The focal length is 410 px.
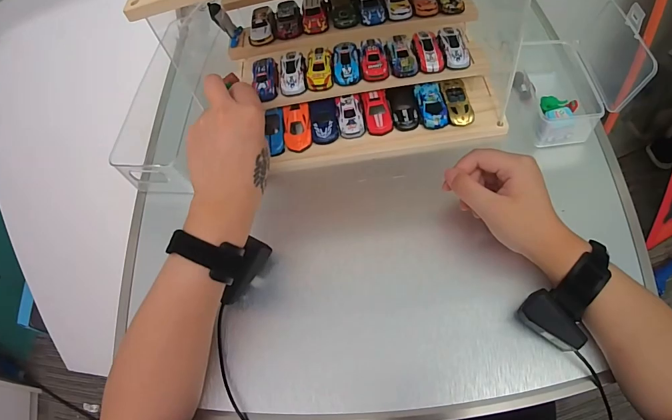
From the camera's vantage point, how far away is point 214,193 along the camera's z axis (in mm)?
337

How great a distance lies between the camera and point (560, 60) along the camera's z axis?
472 mm

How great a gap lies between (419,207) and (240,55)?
0.866ft

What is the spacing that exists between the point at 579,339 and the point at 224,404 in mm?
342

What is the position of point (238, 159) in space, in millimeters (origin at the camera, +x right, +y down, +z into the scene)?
(-83, -42, 339)

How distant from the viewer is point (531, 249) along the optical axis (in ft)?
1.091

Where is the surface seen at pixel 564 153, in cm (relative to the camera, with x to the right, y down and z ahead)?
(26.9, -5.9, 42.5)

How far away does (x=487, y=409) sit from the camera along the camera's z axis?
1.098 feet

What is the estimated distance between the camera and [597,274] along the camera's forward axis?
0.298 m

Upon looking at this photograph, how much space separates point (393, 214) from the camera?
425mm

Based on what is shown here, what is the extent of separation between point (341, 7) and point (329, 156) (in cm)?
16.9

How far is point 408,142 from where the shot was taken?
0.440 m

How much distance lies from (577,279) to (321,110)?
1.076 feet

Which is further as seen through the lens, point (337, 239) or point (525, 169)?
point (337, 239)

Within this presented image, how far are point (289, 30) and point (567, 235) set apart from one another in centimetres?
35.5

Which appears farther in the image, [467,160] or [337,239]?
[337,239]

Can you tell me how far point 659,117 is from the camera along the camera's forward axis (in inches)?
41.01

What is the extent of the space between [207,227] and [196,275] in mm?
42

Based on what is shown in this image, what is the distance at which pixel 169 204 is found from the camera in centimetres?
48.6

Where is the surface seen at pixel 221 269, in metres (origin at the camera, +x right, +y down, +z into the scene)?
(-0.097, 0.053, 0.341)
